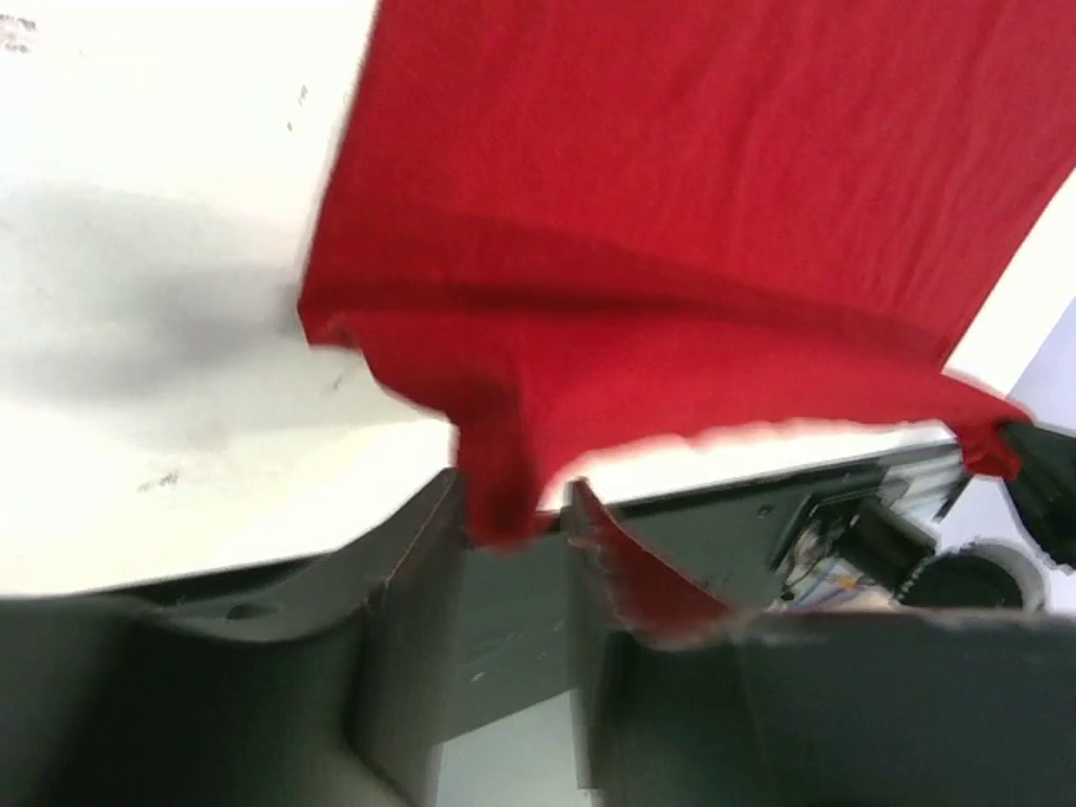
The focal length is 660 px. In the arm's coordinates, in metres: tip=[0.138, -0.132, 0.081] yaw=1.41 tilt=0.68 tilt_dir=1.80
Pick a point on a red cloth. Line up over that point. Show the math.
Red cloth: pixel (629, 219)
Where the gripper would land: (400, 375)
Error right in the image ≈ 0.095 m
Error up in the image ≈ 0.019 m
Image right, in the arm's axes = (cos(yaw), sin(yaw)) = (cos(1.41), sin(1.41)) = (0.160, 0.987)
Image up, in the arm's axes = (-sin(yaw), cos(yaw)) = (-0.987, 0.160)
Move = error right × image right + error up × image up = 0.095 × (0.160, 0.987) + 0.019 × (-0.987, 0.160) = (-0.004, 0.097) m
Goal = tip + move = (0.138, -0.132) + (-0.004, 0.097) = (0.134, -0.035) m
Distance to move = √((-0.004)² + 0.097²) = 0.097 m
Lined up already (within 0.02 m)? 0.097 ≥ 0.02, so no
